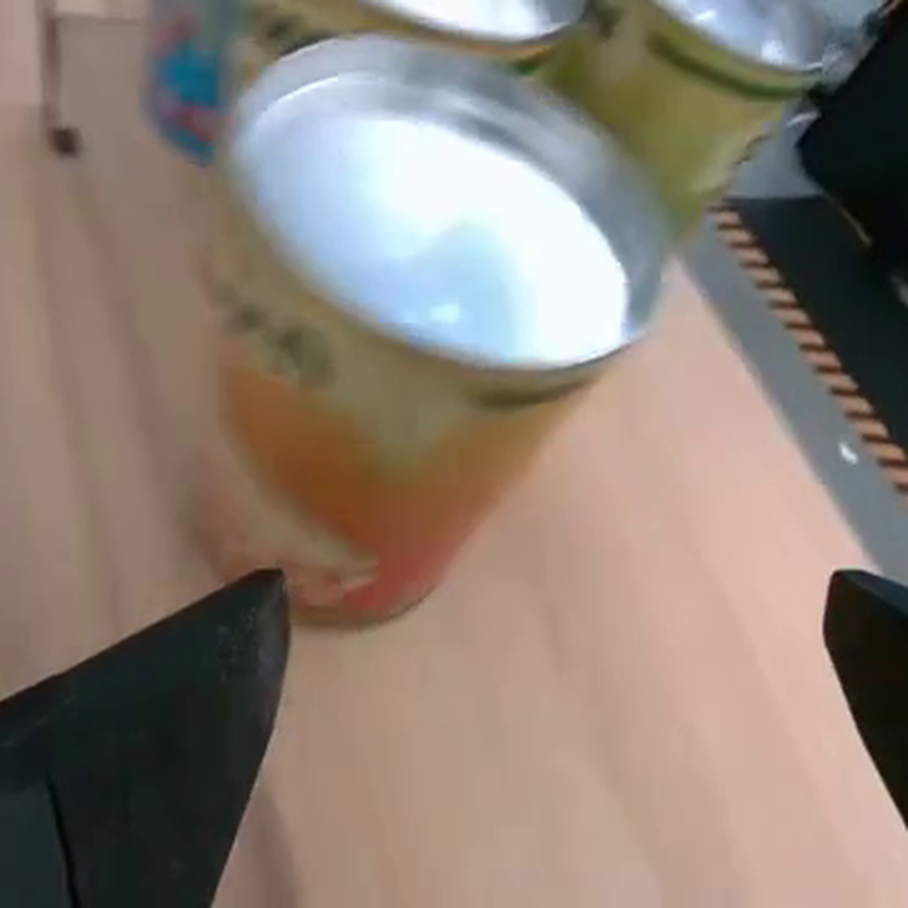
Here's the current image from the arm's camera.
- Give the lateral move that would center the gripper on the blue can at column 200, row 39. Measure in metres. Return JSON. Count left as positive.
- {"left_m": 0.089}
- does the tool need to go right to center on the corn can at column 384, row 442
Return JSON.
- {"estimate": false}
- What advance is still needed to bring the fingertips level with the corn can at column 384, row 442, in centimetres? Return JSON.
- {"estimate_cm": 2.6}
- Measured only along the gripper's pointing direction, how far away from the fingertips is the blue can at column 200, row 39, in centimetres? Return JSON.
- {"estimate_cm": 14.5}
